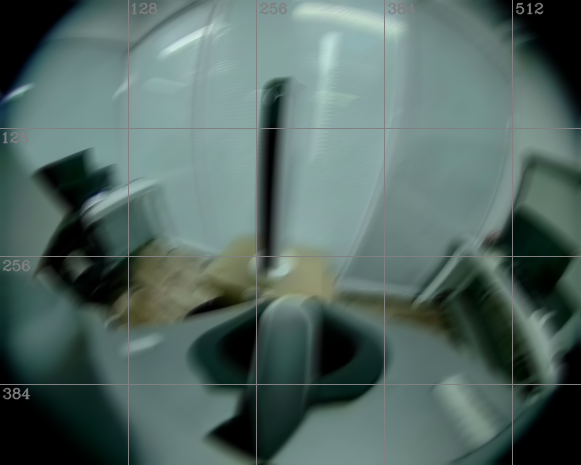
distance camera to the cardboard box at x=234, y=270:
73.8 centimetres.
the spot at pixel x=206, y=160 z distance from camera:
76.7 centimetres.
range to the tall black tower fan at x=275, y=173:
45.9 centimetres.
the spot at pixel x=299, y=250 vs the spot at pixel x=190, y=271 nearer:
The spot at pixel x=299, y=250.
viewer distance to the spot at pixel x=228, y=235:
106.6 centimetres.
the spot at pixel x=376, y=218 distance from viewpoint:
77.3 centimetres.
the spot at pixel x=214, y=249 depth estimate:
119.4 centimetres.
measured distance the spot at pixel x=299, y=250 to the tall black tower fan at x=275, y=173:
59.8 centimetres.
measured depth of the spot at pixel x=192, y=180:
85.9 centimetres.
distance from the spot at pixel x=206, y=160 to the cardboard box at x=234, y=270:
73.9 centimetres.
